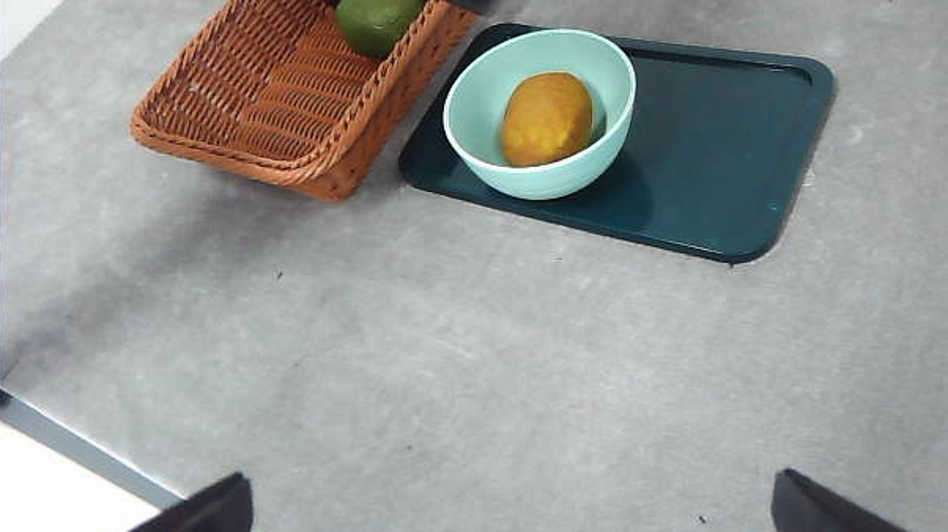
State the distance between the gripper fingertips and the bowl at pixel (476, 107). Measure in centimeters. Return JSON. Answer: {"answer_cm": 39.0}
